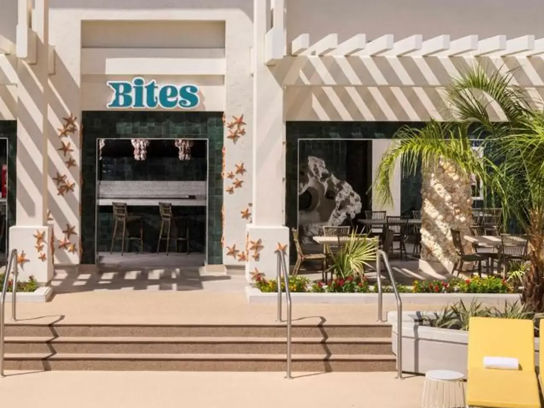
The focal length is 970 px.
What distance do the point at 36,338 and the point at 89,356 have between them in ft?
2.54

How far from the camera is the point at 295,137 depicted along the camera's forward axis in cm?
1836

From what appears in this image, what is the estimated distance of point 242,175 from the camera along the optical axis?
18.0 m

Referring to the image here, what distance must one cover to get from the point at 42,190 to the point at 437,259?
7.12 meters

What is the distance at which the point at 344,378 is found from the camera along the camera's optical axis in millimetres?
11497

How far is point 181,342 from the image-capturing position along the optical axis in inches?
472

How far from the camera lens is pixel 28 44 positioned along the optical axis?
48.1 ft

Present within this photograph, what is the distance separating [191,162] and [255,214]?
3.46 meters

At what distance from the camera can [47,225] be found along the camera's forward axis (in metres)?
15.4

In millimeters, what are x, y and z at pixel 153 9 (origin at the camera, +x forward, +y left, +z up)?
(17711, 2190, 3619)

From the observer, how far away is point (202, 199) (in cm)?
1836

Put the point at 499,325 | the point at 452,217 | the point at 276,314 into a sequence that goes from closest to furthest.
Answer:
1. the point at 499,325
2. the point at 276,314
3. the point at 452,217

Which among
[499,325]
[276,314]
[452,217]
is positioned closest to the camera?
[499,325]

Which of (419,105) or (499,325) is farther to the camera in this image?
(419,105)

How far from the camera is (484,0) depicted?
18.8 m

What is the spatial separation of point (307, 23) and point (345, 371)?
27.7 ft

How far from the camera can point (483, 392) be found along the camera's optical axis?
9395 mm

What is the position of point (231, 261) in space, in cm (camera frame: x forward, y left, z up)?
(1806, 76, -106)

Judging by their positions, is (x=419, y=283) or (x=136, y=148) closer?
(x=419, y=283)

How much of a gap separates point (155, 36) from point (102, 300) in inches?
241

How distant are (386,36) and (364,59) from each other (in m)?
1.43

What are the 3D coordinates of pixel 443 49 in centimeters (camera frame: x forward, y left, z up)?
(1478, -255, 233)

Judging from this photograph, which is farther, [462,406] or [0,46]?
[0,46]
